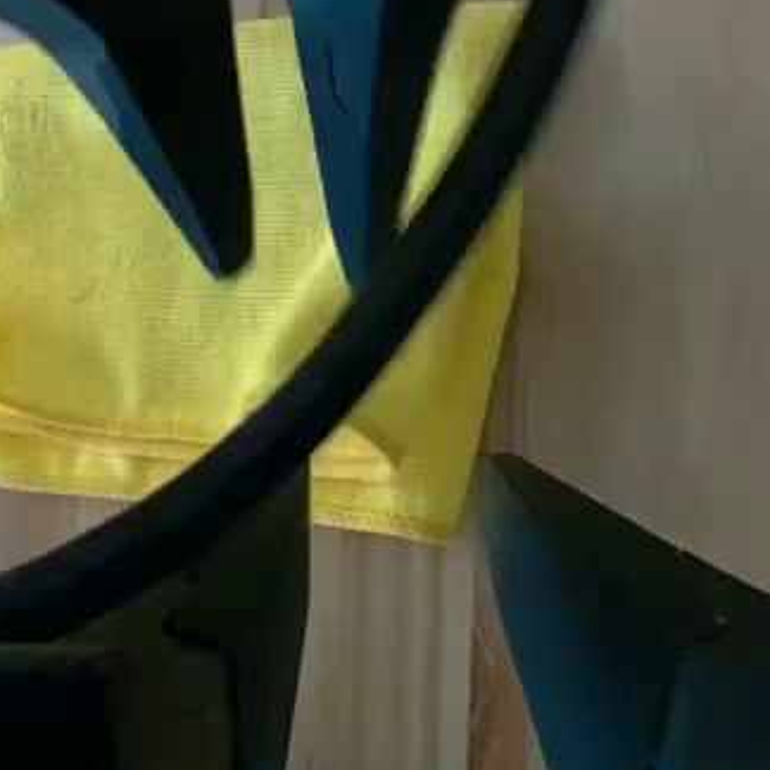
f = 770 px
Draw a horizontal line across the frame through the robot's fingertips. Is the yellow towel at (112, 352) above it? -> Yes.
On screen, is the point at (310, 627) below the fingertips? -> Yes.
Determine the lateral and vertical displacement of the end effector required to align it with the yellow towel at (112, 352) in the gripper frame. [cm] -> 8.2 cm to the left, 2.6 cm down.
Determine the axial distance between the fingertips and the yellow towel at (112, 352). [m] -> Around 0.132 m.
